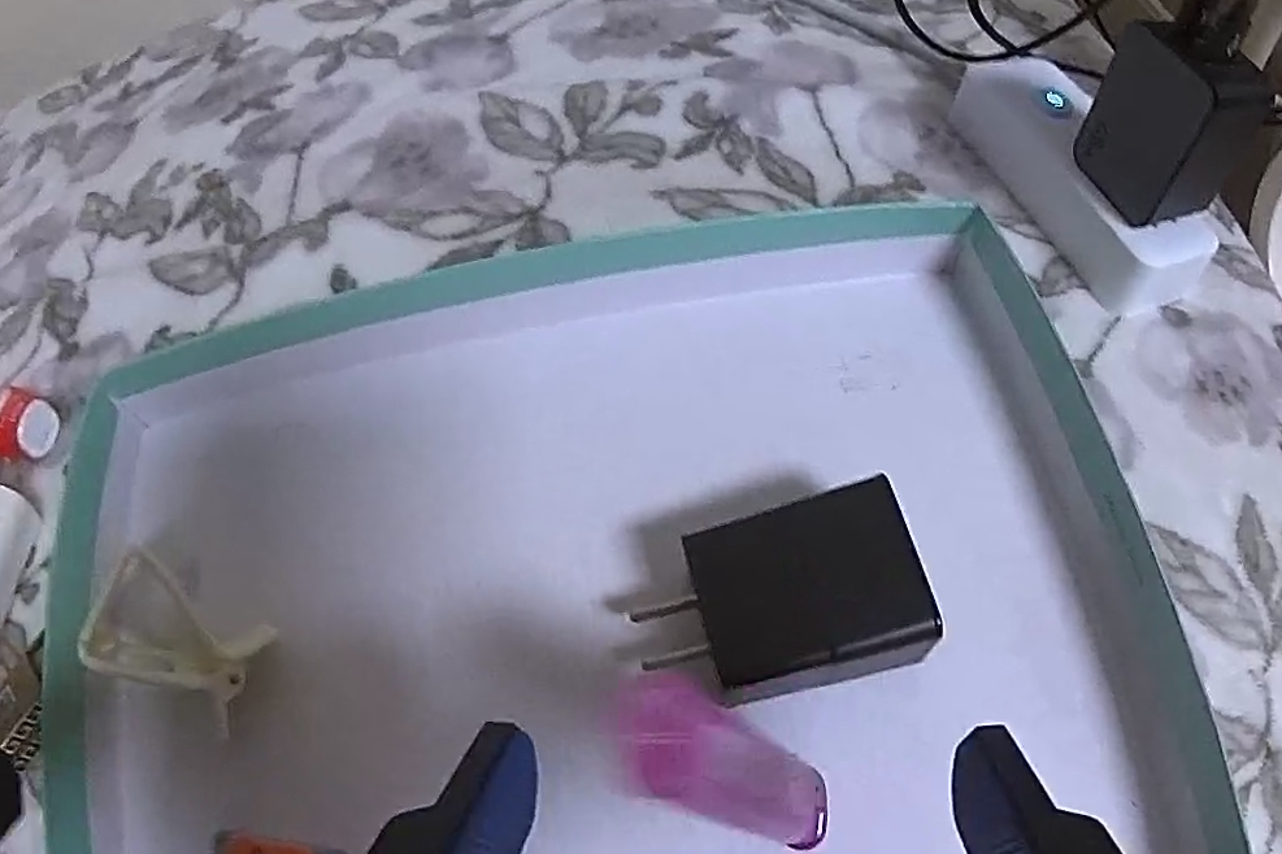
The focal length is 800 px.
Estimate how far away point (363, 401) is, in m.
0.224
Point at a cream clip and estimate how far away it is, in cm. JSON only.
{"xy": [159, 631], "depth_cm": 17.3}
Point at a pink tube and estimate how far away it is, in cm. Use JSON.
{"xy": [722, 758], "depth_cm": 18.0}
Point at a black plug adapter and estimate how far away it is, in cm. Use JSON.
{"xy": [813, 585], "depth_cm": 17.6}
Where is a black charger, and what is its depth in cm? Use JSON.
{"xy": [1137, 157], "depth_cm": 21.8}
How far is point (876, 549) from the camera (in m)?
0.178
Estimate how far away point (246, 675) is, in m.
0.187
